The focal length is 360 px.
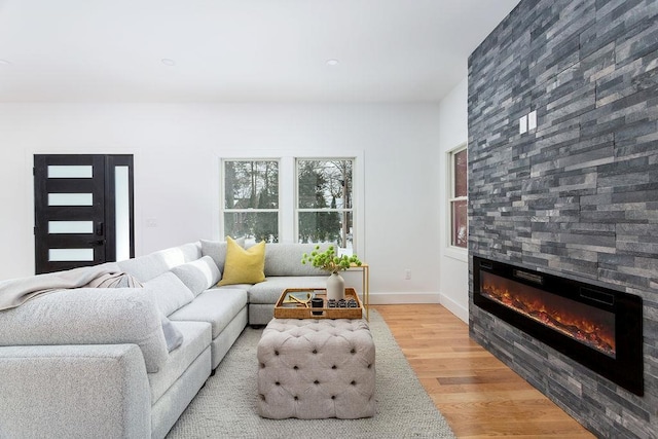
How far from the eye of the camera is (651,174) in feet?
5.31

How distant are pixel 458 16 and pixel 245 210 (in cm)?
330

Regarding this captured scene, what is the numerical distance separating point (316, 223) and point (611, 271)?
3471 millimetres

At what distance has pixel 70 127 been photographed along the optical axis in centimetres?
470

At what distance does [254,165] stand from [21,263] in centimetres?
326

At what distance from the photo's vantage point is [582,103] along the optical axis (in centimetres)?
202

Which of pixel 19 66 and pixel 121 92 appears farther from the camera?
pixel 121 92

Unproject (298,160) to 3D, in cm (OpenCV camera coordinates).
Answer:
(-41, -79, 490)

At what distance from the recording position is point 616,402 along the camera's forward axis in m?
1.81

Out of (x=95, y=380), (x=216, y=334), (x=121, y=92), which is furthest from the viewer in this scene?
(x=121, y=92)

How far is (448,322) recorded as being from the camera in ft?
12.8

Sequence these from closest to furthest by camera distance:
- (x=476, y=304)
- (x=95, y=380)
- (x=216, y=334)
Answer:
(x=95, y=380)
(x=216, y=334)
(x=476, y=304)

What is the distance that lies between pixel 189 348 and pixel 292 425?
2.41 ft

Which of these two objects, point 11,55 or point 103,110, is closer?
point 11,55

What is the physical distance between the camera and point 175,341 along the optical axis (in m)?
1.94

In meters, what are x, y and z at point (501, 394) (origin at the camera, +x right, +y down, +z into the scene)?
(1.13, 1.14, 2.36)

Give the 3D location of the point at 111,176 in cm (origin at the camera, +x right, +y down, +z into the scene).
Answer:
(-285, -57, 473)

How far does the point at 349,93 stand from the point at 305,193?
1408mm

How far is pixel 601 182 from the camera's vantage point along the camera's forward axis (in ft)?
6.18

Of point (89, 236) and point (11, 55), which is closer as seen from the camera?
point (11, 55)

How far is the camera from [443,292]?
183 inches

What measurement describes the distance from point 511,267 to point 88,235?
4919 mm

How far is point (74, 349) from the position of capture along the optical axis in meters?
1.46
